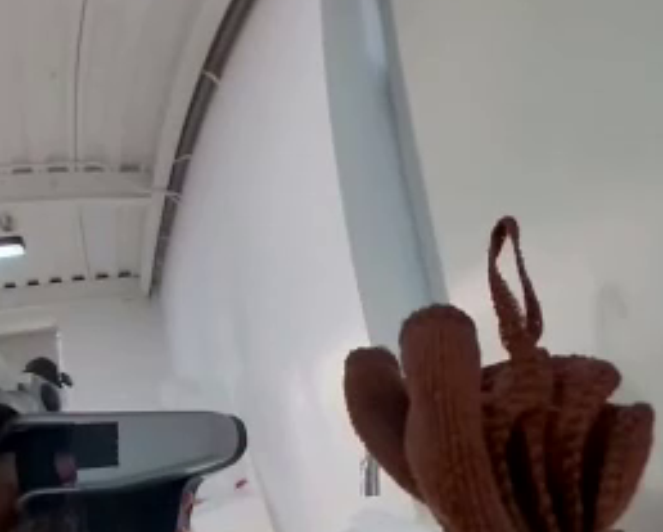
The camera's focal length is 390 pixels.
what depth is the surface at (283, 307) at 115.6 centimeters
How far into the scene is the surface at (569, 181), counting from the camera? 55.1 centimeters
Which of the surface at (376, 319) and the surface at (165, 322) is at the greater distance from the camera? the surface at (165, 322)
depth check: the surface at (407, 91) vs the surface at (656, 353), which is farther the surface at (407, 91)
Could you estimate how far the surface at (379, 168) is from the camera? 95.1 centimeters
